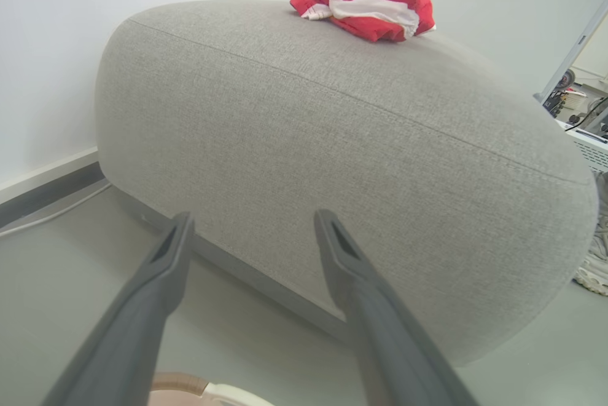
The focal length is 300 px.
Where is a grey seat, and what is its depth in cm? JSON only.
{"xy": [333, 148], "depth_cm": 25.8}
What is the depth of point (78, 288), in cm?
40.9
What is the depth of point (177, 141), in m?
0.326
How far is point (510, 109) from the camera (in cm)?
25.7
